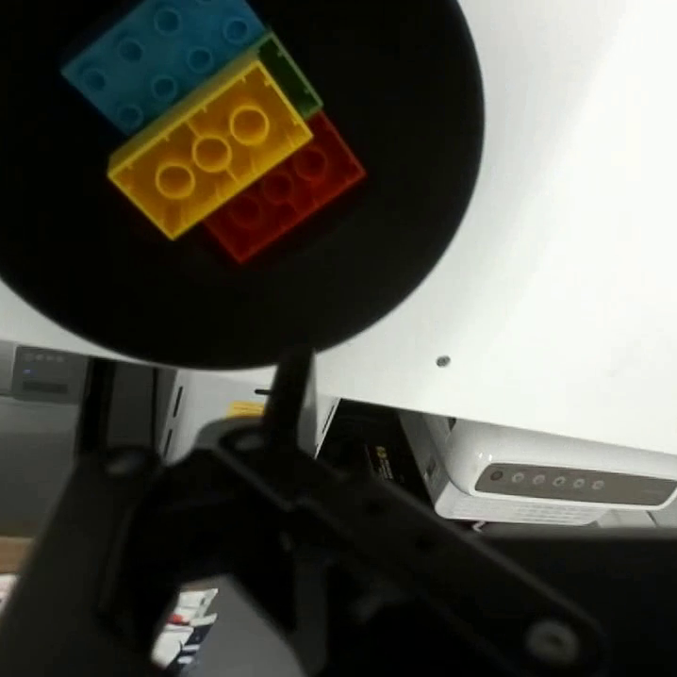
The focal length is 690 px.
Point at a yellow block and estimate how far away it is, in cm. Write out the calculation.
Pixel: (233, 130)
Edge pixels: (133, 202), (282, 92)
Size in the image = sqrt((282 - 133)**2 + (202 - 92)**2) = 185 px
True size ~ 6.7 cm
Distance = focal length * true size / size in the image = 690 * 6.7 / 185 = 25.0 cm
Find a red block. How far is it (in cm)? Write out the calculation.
Pixel: (321, 171)
Edge pixels: (216, 238), (343, 142)
Size in the image = sqrt((343 - 216)**2 + (238 - 142)**2) = 159 px
True size ~ 6.4 cm
Distance = focal length * true size / size in the image = 690 * 6.4 / 159 = 27.8 cm
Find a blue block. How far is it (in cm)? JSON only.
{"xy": [174, 41], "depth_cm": 23.7}
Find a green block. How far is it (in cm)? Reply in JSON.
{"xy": [275, 57], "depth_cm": 24.7}
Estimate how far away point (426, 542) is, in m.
0.085
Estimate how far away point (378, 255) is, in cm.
28.5
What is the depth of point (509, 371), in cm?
42.1
